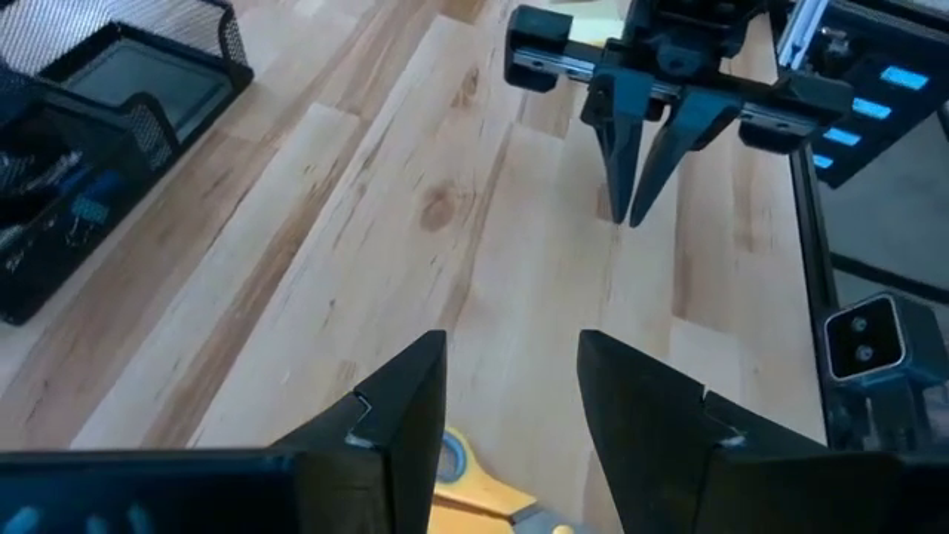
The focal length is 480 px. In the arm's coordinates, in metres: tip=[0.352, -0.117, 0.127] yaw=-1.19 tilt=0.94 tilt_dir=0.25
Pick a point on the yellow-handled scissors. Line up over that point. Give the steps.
Yellow-handled scissors: at (479, 506)
Going straight down, the gripper lands at: (443, 476)
Gap right in the image ≈ 0.016 m
Gap up in the image ≈ -0.014 m
Image right, in the arm's axes = (cos(yaw), sin(yaw)) = (cos(-1.19), sin(-1.19)) = (0.372, -0.928)
Image up, in the arm's axes = (-sin(yaw), cos(yaw)) = (0.928, 0.372)
Move = gap right · image right + gap up · image up = 0.016 · (0.372, -0.928) + (-0.014) · (0.928, 0.372) = (-0.007, -0.020) m
Goal = tip + move = (0.352, -0.117) + (-0.007, -0.020) = (0.345, -0.137) m
Distance to move = √((-0.007)² + (-0.020)²) = 0.021 m
Lined up already (within 0.02 m)? 0.021 ≥ 0.02, so no
